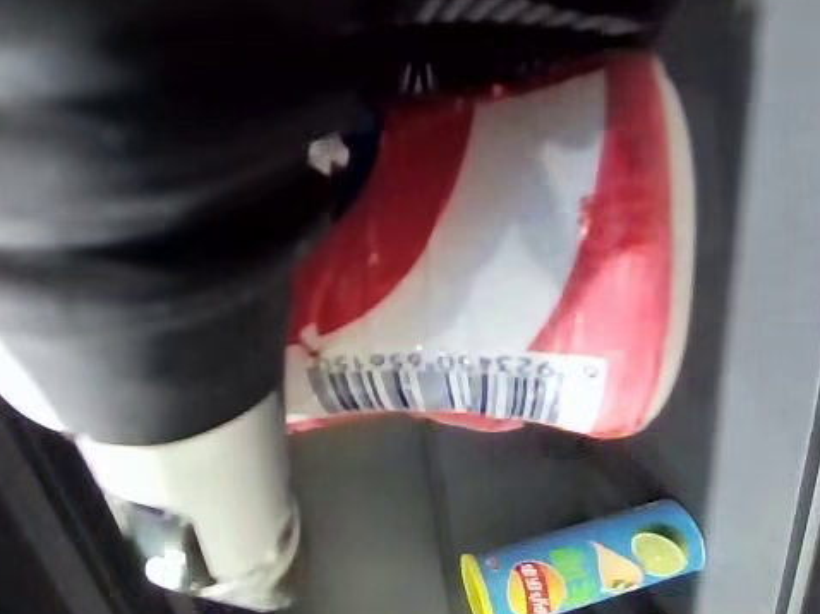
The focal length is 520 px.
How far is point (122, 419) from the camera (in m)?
0.067
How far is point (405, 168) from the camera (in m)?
0.078
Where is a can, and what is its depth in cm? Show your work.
Position in the image: (573, 568)
Edges: (467, 599), (700, 535)
Span in the image = sqrt((700 - 467)^2 + (599 - 535)^2) = 242 px
Actual span ≈ 21.7 cm
Distance from the camera = focal length * actual span / span in the image = 520 * 21.7 / 242 = 46.6 cm
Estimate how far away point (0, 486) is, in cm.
22.3
